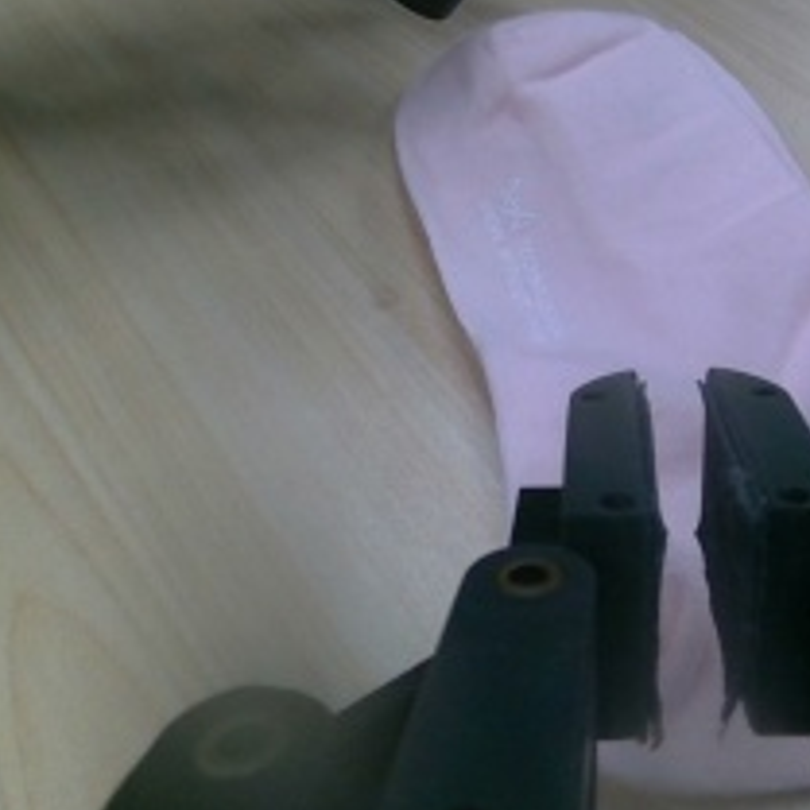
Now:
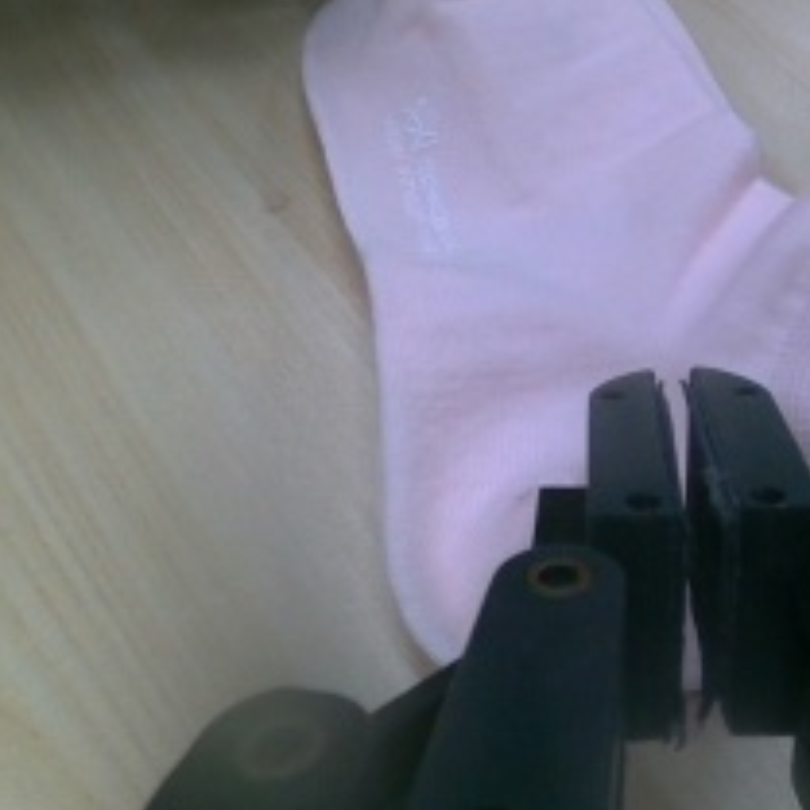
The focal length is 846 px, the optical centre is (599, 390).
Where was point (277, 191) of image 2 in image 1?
[384, 287]
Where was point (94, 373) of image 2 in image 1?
[224, 475]
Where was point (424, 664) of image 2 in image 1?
hidden
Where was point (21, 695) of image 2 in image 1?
hidden
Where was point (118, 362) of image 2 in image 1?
[245, 463]
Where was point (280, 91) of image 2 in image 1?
[380, 185]
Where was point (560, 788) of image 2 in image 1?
on the gripper
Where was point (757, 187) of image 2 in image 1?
out of view
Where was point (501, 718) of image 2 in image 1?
on the gripper
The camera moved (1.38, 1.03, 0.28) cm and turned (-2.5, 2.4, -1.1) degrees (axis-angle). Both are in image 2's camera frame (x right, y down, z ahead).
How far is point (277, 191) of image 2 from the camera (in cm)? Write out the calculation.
Same point in image 1: (384, 287)
Lens distortion: small
Without the rotation = (384, 287) rotated by (2.5, -2.4, 1.1) degrees = (347, 243)
Shift in x = 347 − 277 = 70 px
Pixels from centre = 347 − 599 = -252 px
Depth = (focal length × move right − pixels from centre × move ahead) ÷ shift = (846 × 1.38 − (-252) × 0.28) ÷ 70 = (1167.48 − (-70.56)) ÷ 70 = 1238.04 ÷ 70 = 17.7 cm
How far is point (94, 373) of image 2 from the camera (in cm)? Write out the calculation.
Same point in image 1: (224, 475)
Lens distortion: small
Without the rotation = (224, 475) rotated by (2.5, -2.4, 1.1) degrees = (181, 431)
Shift in x = 181 − 94 = 87 px
Pixels from centre = 181 − 599 = -418 px
Depth = (focal length × move right − pixels from centre × move ahead) ÷ shift = (846 × 1.38 − (-418) × 0.28) ÷ 87 = (1167.48 − (-117.04)) ÷ 87 = 1284.52 ÷ 87 = 14.8 cm
